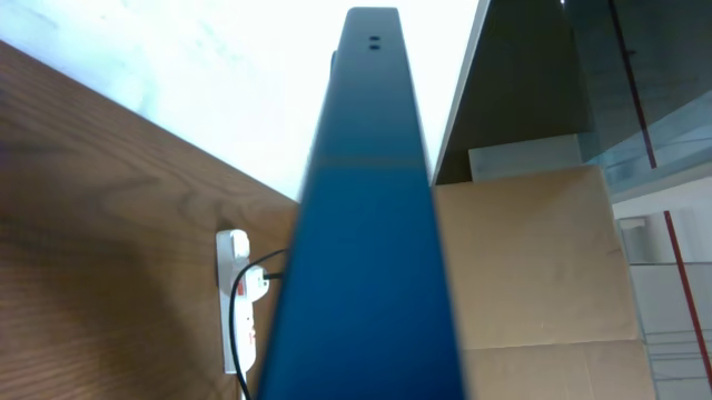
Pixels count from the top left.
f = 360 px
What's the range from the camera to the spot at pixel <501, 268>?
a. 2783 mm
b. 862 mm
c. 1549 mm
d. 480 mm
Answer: b. 862 mm
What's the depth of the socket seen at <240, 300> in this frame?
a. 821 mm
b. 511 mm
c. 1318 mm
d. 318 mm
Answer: b. 511 mm
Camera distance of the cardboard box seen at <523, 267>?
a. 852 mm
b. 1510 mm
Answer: a. 852 mm
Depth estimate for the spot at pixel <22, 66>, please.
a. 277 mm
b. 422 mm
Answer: a. 277 mm
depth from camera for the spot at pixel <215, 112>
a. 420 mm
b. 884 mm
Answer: a. 420 mm
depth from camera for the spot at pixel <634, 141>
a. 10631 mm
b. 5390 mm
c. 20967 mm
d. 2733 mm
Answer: d. 2733 mm
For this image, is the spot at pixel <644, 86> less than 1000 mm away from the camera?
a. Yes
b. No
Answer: b. No
